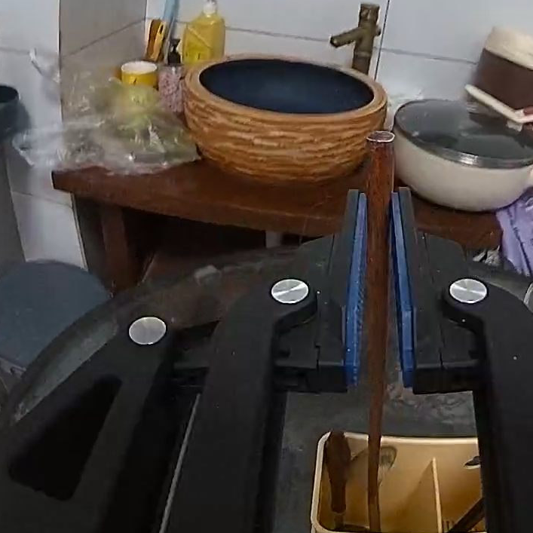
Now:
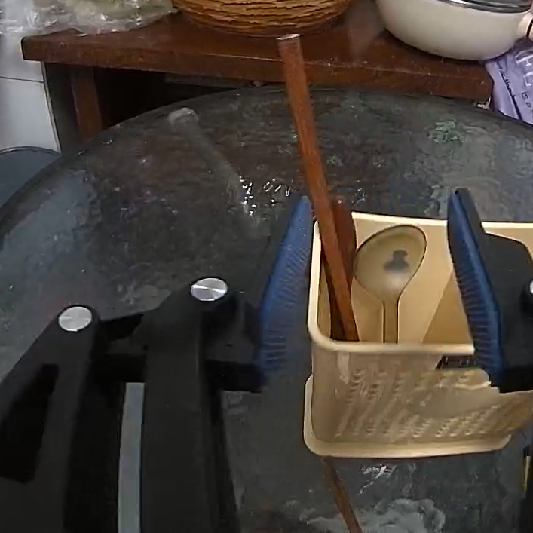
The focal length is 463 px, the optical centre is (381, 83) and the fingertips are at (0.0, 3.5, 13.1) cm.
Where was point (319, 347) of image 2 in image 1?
[319, 532]
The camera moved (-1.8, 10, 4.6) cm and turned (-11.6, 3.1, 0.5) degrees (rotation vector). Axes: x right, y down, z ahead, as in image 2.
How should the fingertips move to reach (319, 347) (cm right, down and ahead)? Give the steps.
Match in image 1: (319, 532)
Lens distortion: too large to triangulate
Depth: about 14.4 cm
Right of the camera: about -2.2 cm
Down from the camera: about 9.4 cm
From the fingertips = (right, down, depth) - fingertips = (-2.2, 9.4, 14.4) - (0.0, 3.5, 13.1) = (-2.2, 5.9, 1.3) cm
Between the fingers? no
